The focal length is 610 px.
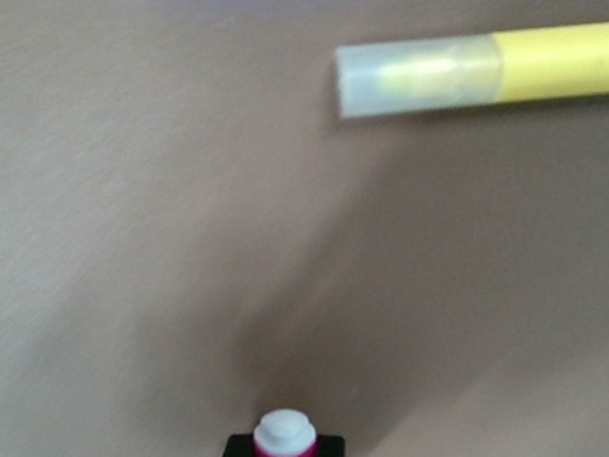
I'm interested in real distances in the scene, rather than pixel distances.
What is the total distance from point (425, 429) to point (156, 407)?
75 millimetres

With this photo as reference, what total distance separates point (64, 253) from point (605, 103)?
138 millimetres

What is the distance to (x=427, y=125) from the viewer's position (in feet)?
0.48

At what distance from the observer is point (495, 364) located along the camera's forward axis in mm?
163

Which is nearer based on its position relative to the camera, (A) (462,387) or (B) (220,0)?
(B) (220,0)

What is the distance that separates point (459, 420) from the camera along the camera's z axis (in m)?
0.17

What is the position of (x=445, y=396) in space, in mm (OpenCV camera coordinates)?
(39, 47, 165)

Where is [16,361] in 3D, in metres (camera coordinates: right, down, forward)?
(-0.075, 0.034, 0.157)

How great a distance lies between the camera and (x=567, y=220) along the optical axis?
6.06 inches

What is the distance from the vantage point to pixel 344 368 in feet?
0.53

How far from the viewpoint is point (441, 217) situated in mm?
152

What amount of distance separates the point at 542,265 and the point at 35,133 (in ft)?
0.43

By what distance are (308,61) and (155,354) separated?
84mm

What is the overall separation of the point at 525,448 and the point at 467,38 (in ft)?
0.38

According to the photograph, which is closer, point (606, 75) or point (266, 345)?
point (606, 75)

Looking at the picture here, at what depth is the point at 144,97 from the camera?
0.14m

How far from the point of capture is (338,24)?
140mm

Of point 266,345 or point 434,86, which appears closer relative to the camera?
point 434,86

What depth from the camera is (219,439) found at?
0.17 m

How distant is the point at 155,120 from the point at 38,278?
0.05 m

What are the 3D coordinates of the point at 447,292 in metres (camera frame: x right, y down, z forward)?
(0.038, 0.017, 0.157)
